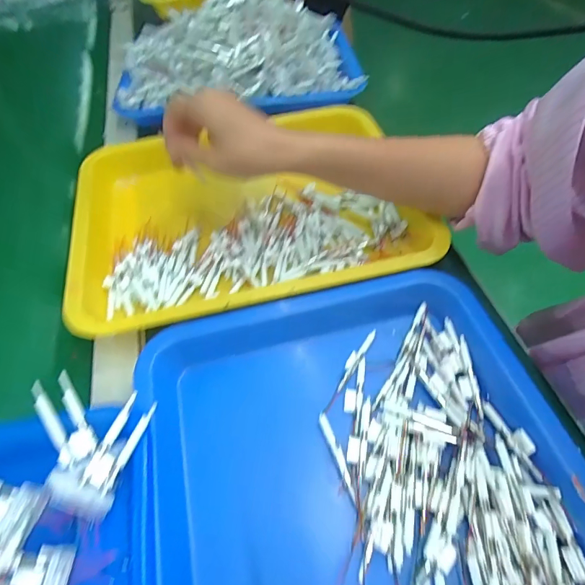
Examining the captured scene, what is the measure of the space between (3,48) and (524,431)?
1180 mm

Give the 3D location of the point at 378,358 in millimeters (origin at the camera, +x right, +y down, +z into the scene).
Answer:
(68, 52, 316)

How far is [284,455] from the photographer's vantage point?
30.5 centimetres

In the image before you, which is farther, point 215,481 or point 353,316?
point 353,316

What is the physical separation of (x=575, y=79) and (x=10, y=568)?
0.419 m

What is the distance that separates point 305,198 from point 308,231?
0.064 metres

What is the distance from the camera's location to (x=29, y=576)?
0.700 feet

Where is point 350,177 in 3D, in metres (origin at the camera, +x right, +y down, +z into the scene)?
(0.048, -0.095, 0.333)

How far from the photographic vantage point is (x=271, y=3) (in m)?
0.555

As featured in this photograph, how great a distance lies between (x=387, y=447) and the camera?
10.44 inches

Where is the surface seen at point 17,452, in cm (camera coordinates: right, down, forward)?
(-17.5, 10.2, 25.5)

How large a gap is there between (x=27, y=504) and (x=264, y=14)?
2.031ft

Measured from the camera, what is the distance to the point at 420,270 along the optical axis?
0.333m

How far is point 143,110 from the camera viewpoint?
519 mm

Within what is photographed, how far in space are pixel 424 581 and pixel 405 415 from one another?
9.4cm

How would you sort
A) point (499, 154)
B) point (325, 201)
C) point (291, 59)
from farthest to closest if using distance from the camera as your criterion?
point (291, 59) > point (325, 201) > point (499, 154)

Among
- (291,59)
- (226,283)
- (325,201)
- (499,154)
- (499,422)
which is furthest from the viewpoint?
(291,59)

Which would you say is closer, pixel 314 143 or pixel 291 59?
pixel 314 143

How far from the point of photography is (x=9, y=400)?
2.925 feet

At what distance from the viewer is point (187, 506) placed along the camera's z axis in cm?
26.7

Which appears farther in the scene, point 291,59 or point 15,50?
point 15,50

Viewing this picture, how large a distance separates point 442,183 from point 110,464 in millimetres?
318

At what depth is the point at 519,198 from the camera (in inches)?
12.02
